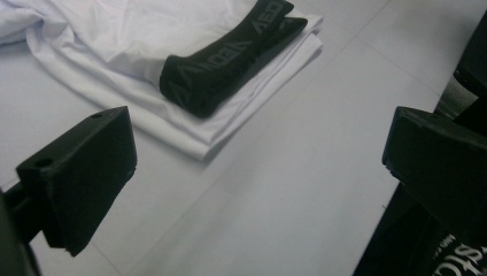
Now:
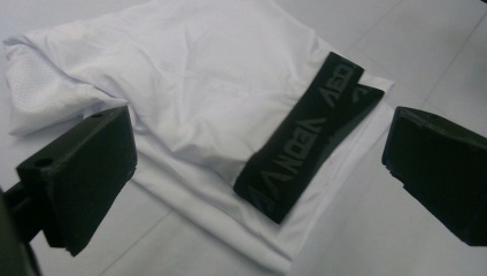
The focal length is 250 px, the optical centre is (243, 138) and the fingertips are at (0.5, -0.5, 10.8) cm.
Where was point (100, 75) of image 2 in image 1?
[41, 0]
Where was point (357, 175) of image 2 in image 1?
[283, 91]
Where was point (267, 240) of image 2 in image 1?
[188, 130]
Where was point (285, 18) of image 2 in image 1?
out of view
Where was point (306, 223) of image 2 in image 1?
[228, 122]
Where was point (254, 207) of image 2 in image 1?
[178, 106]
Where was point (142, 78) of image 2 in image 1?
[83, 7]
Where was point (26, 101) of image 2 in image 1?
out of view
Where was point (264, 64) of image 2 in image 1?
[202, 2]
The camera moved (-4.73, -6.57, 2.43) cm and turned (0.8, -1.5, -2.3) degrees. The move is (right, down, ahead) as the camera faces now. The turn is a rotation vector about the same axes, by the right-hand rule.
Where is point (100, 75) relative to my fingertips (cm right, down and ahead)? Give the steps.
Match in image 1: (41, 0)
Lens distortion: small
Corrected for the turn = (41, 0) rotated by (-0.8, 1.5, 2.3) degrees = (58, 0)
Parallax in y = 0 - 75 = -75 px
Pixels from centre = 0 - 138 = -138 px
Depth = (focal length * move down - pixels from centre * move ahead) / parallax = (250 * (-6.57) - (-138) * 2.43) / (-75) = (-1642.5 - (-335.34)) / (-75) = -1307.16 / (-75) = 17.4 cm
Right of the camera = (x - centre x) * depth / focal length = (100 - 243) * 17.4 / 250 = -10.0 cm
Down from the camera = (y - centre y) * depth / focal length = (75 - 138) * 17.4 / 250 = -4.4 cm
Offset = (right, down, depth) - fingertips = (-10.0, -4.4, 17.4) - (0.5, -0.5, 10.8) = (-10.5, -3.9, 6.6) cm
If I closed now, would that point be between the fingertips? no
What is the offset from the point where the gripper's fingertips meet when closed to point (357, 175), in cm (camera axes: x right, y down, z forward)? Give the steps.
Match in image 1: (283, 91)
Lens distortion: small
Corrected for the turn = (283, 91) rotated by (-0.8, 1.5, 2.3) degrees = (291, 96)
Parallax in y = 96 - 175 = -79 px
Pixels from centre = 96 - 138 = -42 px
Depth = (focal length * move down - pixels from centre * move ahead) / parallax = (250 * (-6.57) - (-42) * 2.43) / (-79) = (-1642.5 - (-102.06)) / (-79) = -1540.44 / (-79) = 19.5 cm
Right of the camera = (x - centre x) * depth / focal length = (357 - 243) * 19.5 / 250 = 8.9 cm
Down from the camera = (y - centre y) * depth / focal length = (175 - 138) * 19.5 / 250 = 2.9 cm
Offset = (right, down, depth) - fingertips = (8.9, 2.9, 19.5) - (0.5, -0.5, 10.8) = (8.4, 3.4, 8.7) cm
If I closed now, would that point be between the fingertips? no
